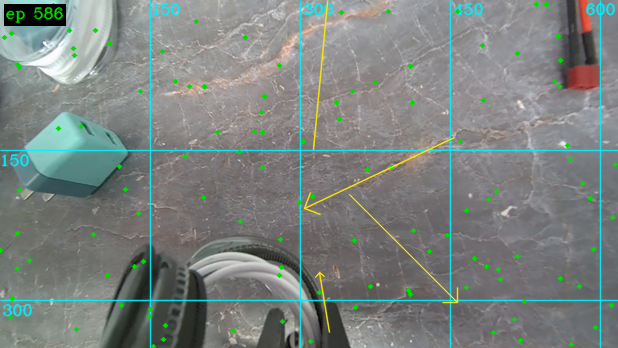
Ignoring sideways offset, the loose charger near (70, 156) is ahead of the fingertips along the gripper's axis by 0.084 meters.
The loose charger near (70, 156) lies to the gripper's left.
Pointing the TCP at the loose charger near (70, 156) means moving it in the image up.
